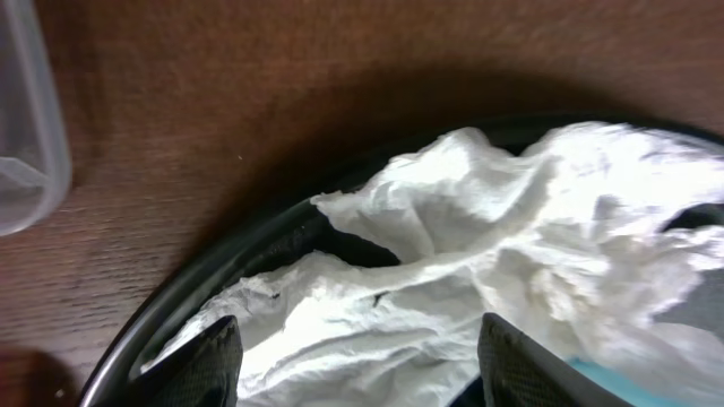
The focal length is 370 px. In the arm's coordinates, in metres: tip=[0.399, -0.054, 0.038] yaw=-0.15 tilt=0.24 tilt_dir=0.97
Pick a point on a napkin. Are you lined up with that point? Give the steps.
Napkin: pixel (475, 260)
Going straight down, the gripper lands at: (352, 296)
Error right in the image ≈ 0.041 m
Error up in the image ≈ 0.009 m
Image right, in the arm's axes = (cos(yaw), sin(yaw)) = (cos(-0.15), sin(-0.15)) = (0.989, -0.149)
Image up, in the arm's axes = (-sin(yaw), cos(yaw)) = (0.149, 0.989)
Move = error right × image right + error up × image up = 0.041 × (0.989, -0.149) + 0.009 × (0.149, 0.989) = (0.042, 0.003) m
Target = tip + move = (0.399, -0.054) + (0.042, 0.003) = (0.441, -0.051) m
Length of the move = √(0.042² + 0.003²) = 0.042 m
Lined up (within 0.02 m)? 0.042 ≥ 0.02, so no
